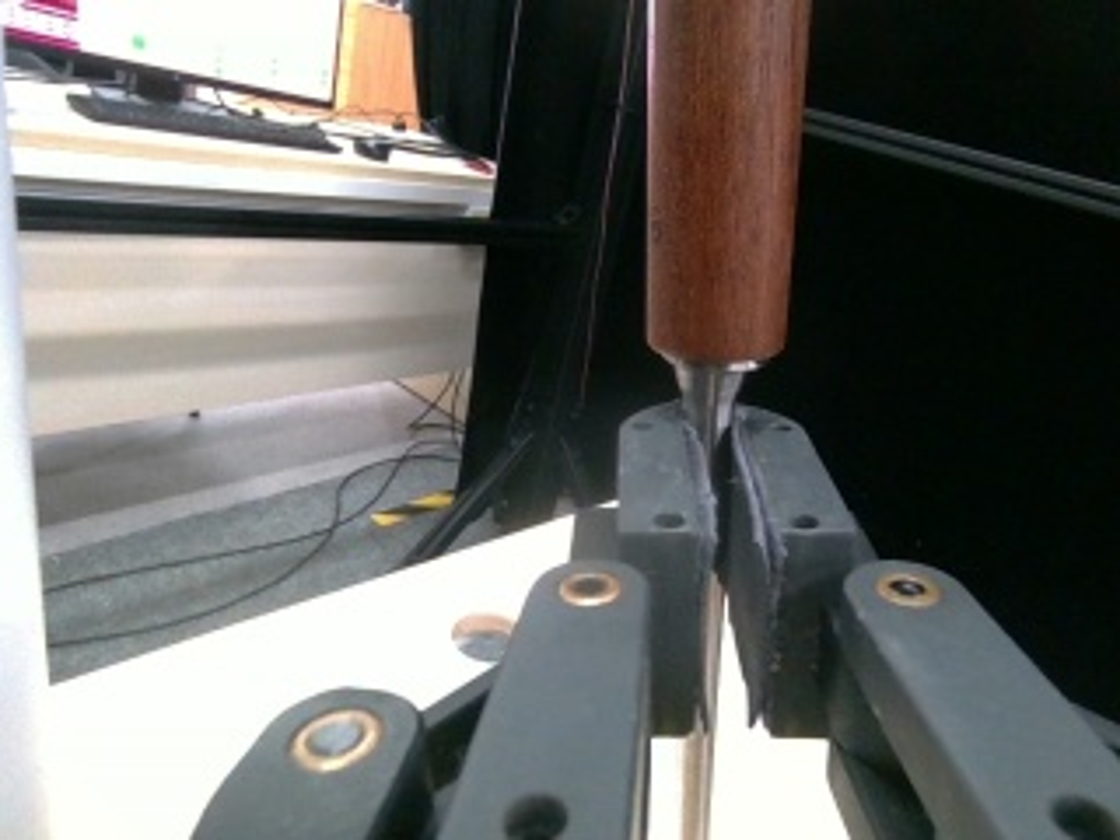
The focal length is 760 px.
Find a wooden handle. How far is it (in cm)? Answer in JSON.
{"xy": [729, 43], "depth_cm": 8.3}
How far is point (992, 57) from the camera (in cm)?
106.3
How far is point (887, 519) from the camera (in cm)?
127.5
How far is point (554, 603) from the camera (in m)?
0.07
